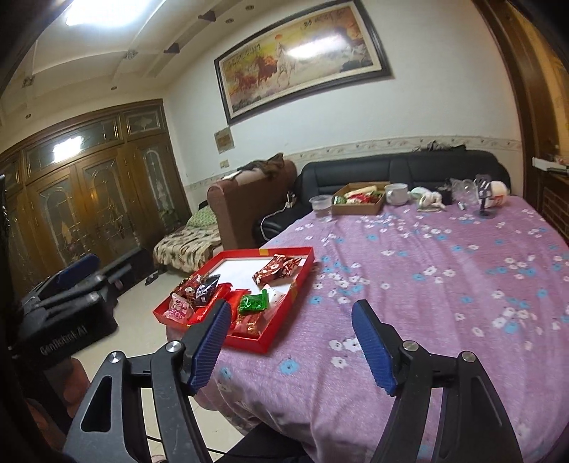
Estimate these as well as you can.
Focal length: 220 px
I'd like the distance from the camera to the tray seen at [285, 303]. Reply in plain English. The tray seen at [285, 303] is at a depth of 0.33 m.
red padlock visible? no
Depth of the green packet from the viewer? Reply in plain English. Seen from the camera, the green packet lies at a depth of 0.33 m.
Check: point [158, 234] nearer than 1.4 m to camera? no
